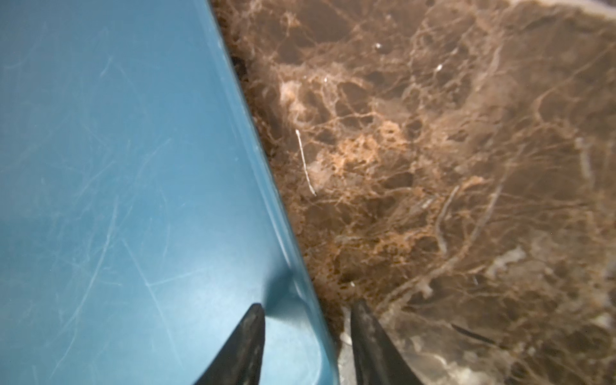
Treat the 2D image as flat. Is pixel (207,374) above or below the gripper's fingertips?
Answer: Pixel (207,374) appears below the gripper's fingertips in the 2D image.
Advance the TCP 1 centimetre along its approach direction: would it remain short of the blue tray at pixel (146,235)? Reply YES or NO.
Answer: YES
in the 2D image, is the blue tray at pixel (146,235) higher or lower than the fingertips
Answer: The blue tray at pixel (146,235) is higher in the 2D image.
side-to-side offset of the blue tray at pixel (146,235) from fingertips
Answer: 8.3 centimetres to the left or so.
